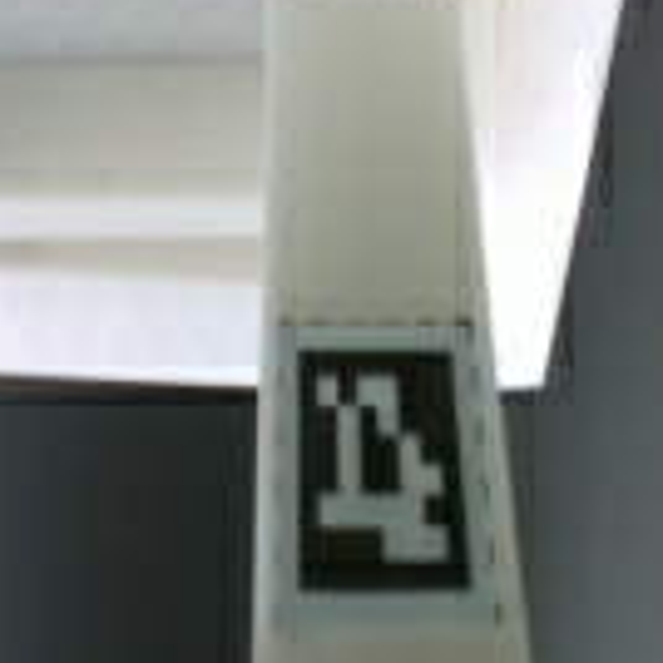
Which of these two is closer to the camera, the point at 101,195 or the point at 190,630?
the point at 101,195

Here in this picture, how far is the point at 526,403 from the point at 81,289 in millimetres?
129

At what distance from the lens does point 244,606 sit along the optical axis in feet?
0.936

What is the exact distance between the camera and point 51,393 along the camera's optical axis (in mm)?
236

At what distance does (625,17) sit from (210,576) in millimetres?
173

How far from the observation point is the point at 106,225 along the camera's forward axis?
0.545 feet

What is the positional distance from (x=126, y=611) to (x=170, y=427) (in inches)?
2.67

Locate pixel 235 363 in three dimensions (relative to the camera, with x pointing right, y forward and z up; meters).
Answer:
(-0.022, 0.182, -0.004)

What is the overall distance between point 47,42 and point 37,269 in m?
0.029

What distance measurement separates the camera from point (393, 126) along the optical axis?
0.320ft

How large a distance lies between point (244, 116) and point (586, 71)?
0.237ft

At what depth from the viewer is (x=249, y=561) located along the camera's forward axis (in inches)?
10.73

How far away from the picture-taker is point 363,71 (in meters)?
0.100

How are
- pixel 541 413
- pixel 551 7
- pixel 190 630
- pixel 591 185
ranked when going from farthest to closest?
pixel 190 630 > pixel 541 413 > pixel 591 185 > pixel 551 7

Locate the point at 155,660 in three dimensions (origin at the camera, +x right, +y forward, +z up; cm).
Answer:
(-6.9, 30.3, -7.2)

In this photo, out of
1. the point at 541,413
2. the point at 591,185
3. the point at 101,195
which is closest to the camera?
the point at 101,195

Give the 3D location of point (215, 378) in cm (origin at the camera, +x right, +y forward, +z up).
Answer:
(-2.7, 18.4, -0.6)

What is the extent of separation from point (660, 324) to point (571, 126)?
82 millimetres

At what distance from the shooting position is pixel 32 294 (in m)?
0.174

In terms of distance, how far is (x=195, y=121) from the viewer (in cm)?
17.3

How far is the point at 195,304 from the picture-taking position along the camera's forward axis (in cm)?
17.3

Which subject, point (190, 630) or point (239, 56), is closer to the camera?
point (239, 56)

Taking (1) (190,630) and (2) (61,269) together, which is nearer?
(2) (61,269)
